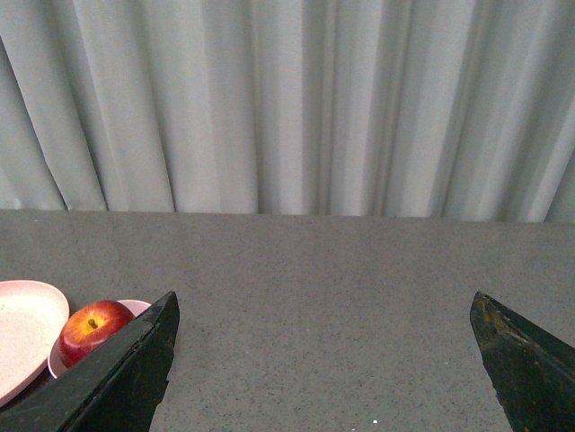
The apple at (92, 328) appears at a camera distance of 35.5 cm.
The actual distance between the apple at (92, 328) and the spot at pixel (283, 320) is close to 22.9 cm.
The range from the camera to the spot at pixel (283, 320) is 48.1 cm.
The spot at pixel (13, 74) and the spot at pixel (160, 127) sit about 25.0 cm from each other.
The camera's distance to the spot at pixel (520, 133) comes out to 64.1 cm.
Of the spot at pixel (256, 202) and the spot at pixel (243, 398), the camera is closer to the spot at pixel (243, 398).
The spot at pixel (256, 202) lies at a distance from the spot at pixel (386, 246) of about 27.5 cm.
